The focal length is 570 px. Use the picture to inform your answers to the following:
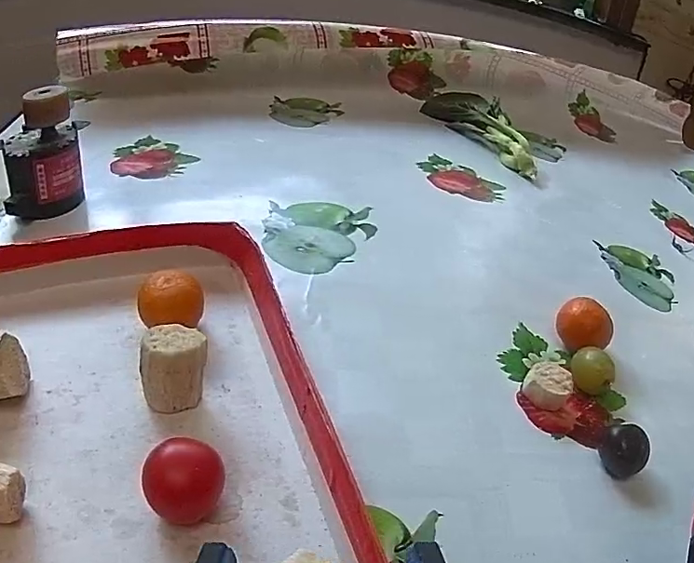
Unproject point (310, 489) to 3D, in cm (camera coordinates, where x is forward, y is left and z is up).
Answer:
(22.7, 1.5, -8.6)

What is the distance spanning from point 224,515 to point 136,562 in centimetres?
4.1

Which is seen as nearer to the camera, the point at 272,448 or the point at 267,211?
the point at 272,448

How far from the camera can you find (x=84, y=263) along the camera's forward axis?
31.2 centimetres

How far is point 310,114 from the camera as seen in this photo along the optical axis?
0.597 meters

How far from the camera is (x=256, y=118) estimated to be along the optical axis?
1.858 ft

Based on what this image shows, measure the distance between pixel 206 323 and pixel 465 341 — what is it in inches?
5.73

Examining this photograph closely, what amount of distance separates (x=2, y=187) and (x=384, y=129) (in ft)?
1.217

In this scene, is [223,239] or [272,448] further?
[223,239]

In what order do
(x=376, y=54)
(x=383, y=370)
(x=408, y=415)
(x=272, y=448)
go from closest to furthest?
(x=272, y=448), (x=408, y=415), (x=383, y=370), (x=376, y=54)

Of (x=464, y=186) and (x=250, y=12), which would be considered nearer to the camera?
(x=464, y=186)

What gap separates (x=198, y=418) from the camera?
24.8cm

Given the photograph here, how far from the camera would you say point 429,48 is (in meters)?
0.687

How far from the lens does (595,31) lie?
1.362m

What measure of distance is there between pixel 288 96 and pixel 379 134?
13.3 centimetres

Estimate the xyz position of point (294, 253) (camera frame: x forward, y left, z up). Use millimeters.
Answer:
(371, 33, 18)

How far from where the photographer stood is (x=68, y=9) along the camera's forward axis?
3.911ft

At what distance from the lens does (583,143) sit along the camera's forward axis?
0.698 m

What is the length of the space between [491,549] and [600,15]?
1.559 metres

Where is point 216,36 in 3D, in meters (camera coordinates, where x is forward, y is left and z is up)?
(0.563, 0.131, 0.267)

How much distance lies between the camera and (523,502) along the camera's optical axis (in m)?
0.238

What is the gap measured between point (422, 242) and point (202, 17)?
114.8 cm

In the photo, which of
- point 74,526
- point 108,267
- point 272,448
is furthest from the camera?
point 108,267
